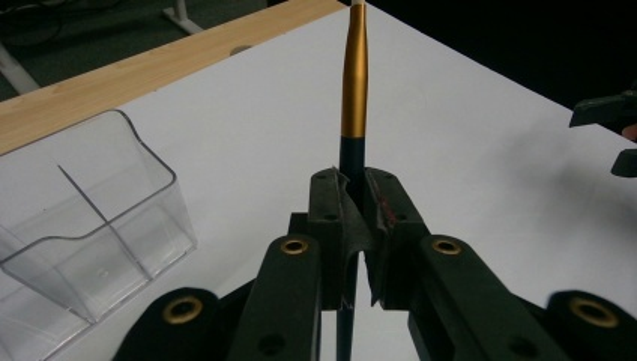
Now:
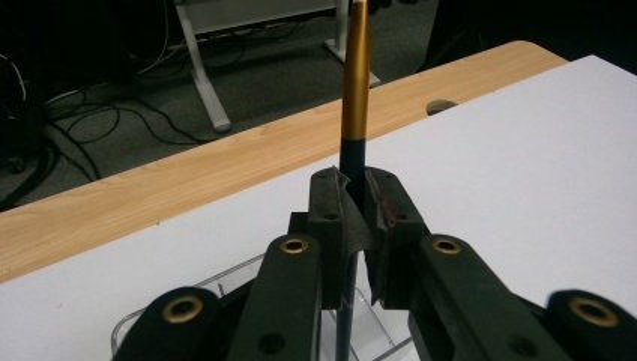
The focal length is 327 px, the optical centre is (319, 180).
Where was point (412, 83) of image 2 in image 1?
[217, 33]
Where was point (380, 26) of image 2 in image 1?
out of view
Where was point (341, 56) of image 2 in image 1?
[185, 26]
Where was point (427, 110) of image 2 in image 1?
[230, 54]
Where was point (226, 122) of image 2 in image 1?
hidden
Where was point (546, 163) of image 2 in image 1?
[323, 85]
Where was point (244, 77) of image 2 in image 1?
[68, 56]
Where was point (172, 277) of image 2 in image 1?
out of view
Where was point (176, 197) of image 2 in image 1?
out of view
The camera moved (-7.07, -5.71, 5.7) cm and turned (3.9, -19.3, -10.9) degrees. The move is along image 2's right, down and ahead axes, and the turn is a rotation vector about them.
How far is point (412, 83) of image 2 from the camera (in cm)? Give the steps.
Same point in image 1: (217, 33)
Lens distortion: small
Corrected for the turn = (217, 33) rotated by (-3.9, 19.3, 10.9) degrees = (356, 58)
Disparity in x = 356 - 412 = -56 px
Pixels from centre = 356 - 319 = 37 px
Depth = (focal length * move right - pixels from centre * move ahead) / disparity = (327 * (-7.07) - 37 * 5.7) / (-56) = (-2311.89 - 210.9) / (-56) = -2522.79 / (-56) = 45.0 cm
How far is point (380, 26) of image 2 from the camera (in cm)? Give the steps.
Same point in image 1: out of view, so can't triangulate
Depth by eye ≈ 201.1 cm
